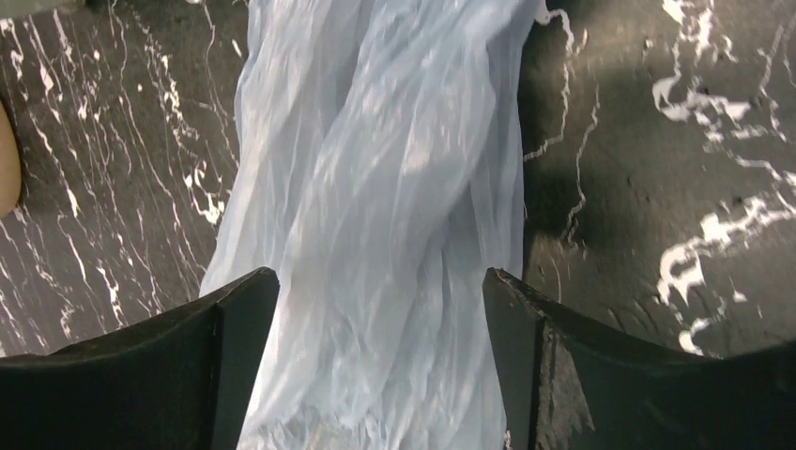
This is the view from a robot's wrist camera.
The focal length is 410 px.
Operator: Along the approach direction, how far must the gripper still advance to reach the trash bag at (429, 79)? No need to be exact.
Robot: 6 centimeters more.
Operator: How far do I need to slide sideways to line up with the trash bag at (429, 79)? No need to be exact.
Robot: 2 centimeters to the right, more or less.
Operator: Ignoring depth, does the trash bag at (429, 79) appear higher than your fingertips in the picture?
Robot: Yes.
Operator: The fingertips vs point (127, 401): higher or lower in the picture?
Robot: The fingertips are higher in the picture.
